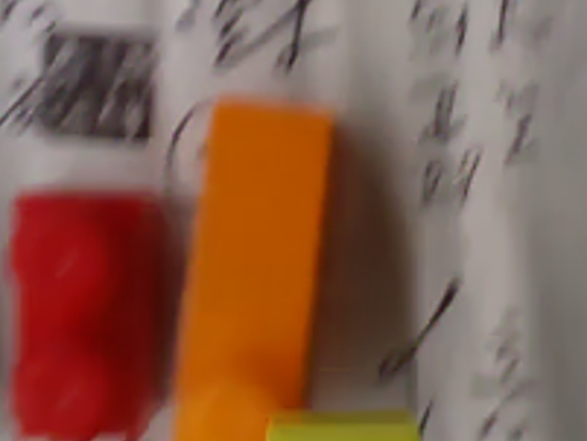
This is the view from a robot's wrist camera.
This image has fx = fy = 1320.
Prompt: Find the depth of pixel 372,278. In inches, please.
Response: 14.1 inches

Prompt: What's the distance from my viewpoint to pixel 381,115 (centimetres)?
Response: 35.4 centimetres

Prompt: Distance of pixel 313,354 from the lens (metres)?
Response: 0.359 metres

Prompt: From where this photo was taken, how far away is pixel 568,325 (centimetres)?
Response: 35.8 centimetres

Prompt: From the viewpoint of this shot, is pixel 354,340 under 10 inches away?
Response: no

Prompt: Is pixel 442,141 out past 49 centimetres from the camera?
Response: no

